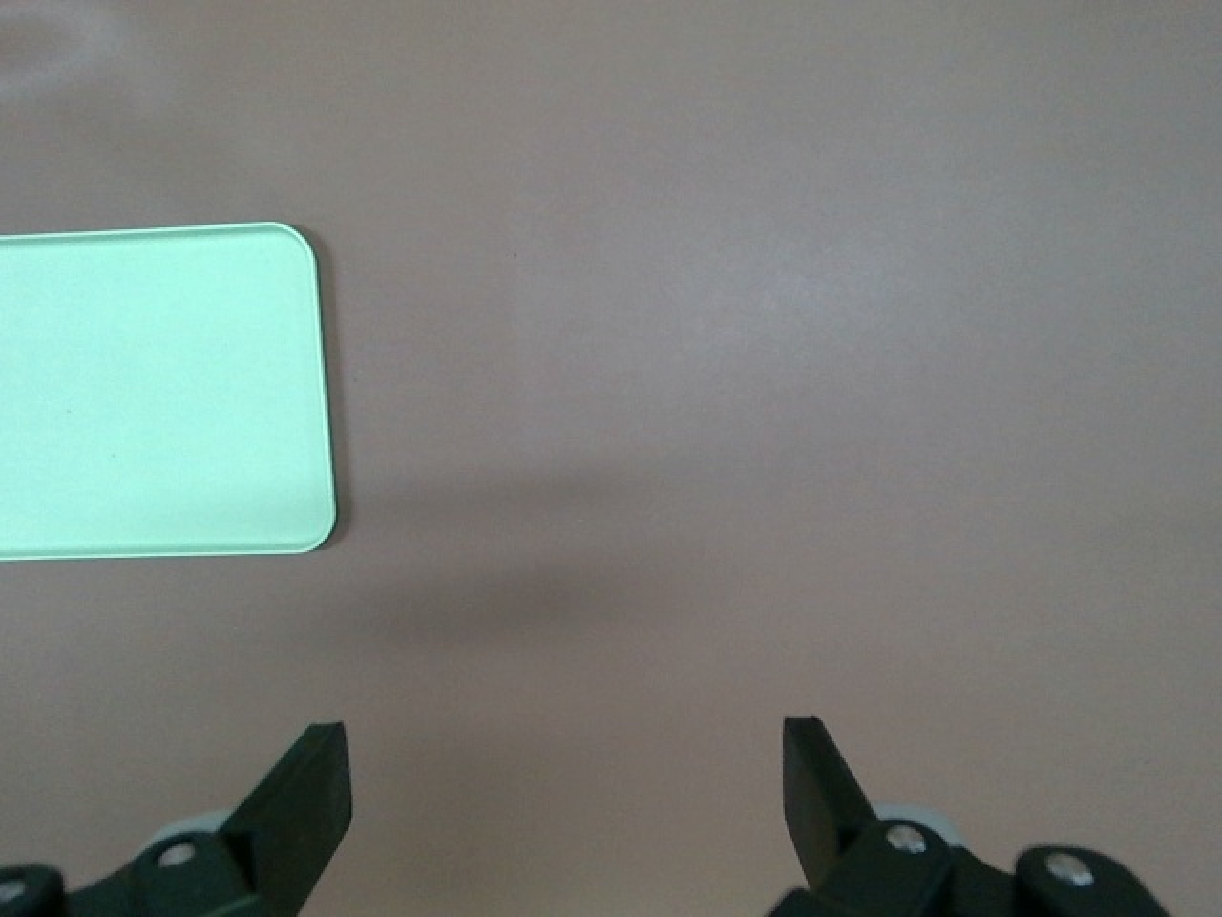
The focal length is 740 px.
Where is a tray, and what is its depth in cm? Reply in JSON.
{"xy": [163, 381], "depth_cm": 60.3}
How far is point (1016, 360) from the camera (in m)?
0.568
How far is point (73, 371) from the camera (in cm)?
60.5
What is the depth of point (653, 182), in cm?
56.7
